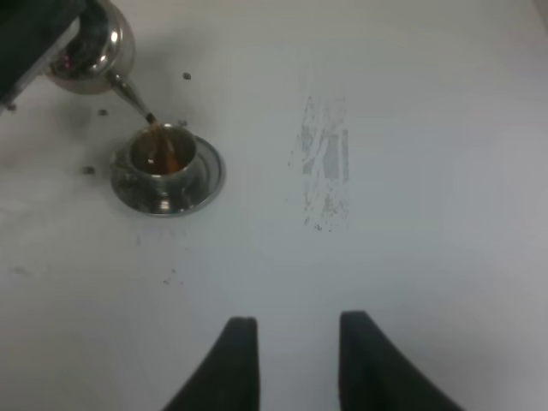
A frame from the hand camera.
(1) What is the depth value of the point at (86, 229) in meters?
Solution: 0.423 metres
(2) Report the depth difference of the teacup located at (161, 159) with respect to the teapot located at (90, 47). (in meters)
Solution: 0.096 metres
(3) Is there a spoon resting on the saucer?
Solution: No, there is not.
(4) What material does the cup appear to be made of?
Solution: Shiny metal, possibly stainless steel.
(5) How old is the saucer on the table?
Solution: The age of the saucer cannot be determined from the photo.
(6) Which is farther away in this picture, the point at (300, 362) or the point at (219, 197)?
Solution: the point at (219, 197)
